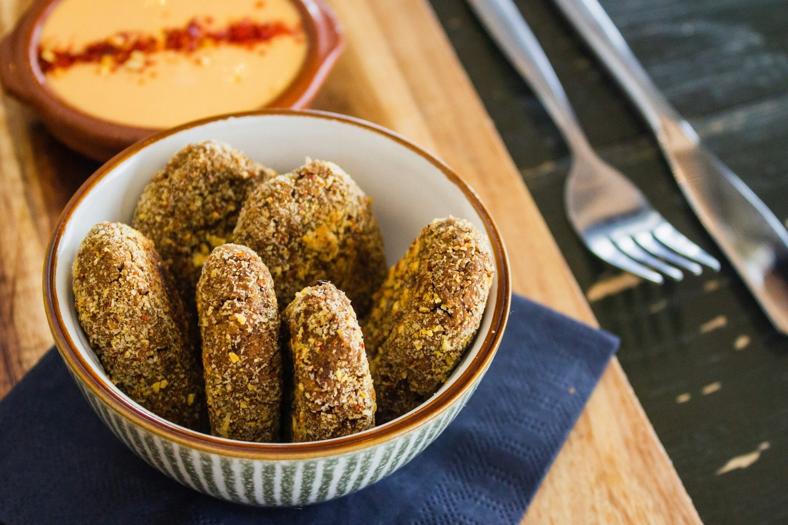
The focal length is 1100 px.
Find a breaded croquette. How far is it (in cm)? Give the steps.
Position in the image: (137, 323)
Endpoints: (93, 227), (189, 427)
Size in pixels = √((189 - 93)² + (427 - 227)²) = 222 px
True size ≈ 5.9 cm
Distance from the camera = focal length · true size / size in pixels = 1100 · 5.9 / 222 = 29.2 cm
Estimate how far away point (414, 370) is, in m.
0.299
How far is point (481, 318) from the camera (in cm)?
29.8
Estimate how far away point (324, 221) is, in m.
0.316
